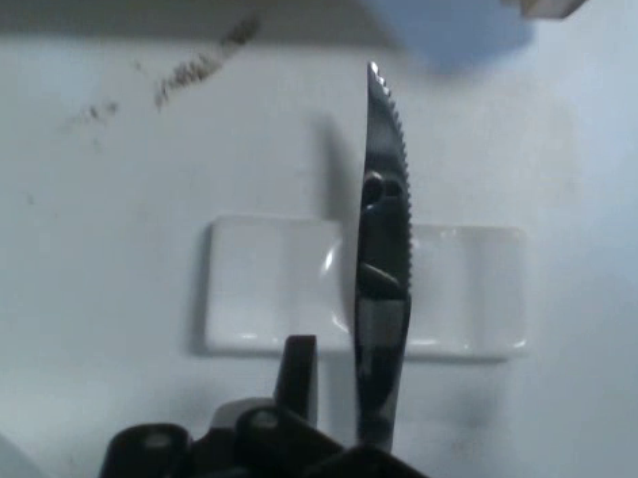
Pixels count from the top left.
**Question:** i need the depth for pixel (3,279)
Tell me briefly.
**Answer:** It's roughly 25.0 cm from the lens.

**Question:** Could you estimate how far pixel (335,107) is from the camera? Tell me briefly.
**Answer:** Somewhere near 26.5 cm.

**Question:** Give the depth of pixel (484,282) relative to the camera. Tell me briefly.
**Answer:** Somewhere near 25.3 cm.

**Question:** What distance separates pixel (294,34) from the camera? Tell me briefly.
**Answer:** Somewhere near 26.7 cm.

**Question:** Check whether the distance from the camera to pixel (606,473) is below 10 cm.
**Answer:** no

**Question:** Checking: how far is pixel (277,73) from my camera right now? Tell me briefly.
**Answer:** Roughly 26.5 cm from the viewpoint.

